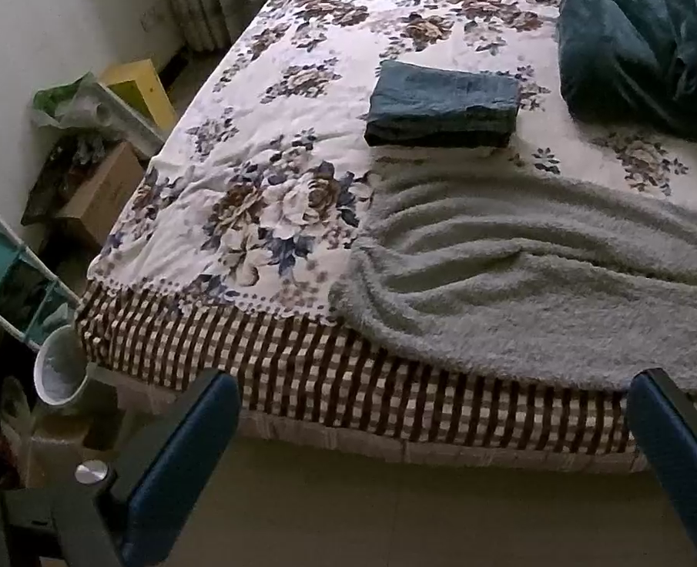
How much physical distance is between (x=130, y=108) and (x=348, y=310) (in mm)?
1475

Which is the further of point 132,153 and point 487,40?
point 132,153

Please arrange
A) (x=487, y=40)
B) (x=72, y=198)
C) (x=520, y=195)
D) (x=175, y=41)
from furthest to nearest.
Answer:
(x=175, y=41)
(x=72, y=198)
(x=487, y=40)
(x=520, y=195)

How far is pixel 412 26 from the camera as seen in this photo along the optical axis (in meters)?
1.297

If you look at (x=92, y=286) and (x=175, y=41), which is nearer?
(x=92, y=286)

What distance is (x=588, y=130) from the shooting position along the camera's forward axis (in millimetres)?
961

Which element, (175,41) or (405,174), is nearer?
(405,174)

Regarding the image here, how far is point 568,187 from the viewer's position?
2.868 ft

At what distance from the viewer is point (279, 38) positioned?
1400 mm

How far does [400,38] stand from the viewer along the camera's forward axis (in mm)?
1265

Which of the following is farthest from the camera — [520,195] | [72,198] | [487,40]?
[72,198]

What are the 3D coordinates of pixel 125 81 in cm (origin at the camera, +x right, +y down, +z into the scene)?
(-100.3, -82.0, 171.0)

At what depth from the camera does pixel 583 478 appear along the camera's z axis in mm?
992

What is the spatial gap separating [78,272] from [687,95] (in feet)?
6.776

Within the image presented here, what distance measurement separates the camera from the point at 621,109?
2.998 ft

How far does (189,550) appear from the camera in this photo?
41.96 inches

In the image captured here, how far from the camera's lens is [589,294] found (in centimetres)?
75.2

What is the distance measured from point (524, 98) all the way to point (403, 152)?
37.5cm

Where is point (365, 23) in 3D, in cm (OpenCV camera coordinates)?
(2.8, -84.1, 134.9)

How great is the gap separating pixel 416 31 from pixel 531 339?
103.3 cm

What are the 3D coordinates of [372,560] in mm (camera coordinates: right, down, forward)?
(27, 680, 997)

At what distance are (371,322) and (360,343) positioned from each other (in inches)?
1.70

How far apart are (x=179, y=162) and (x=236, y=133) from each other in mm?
176
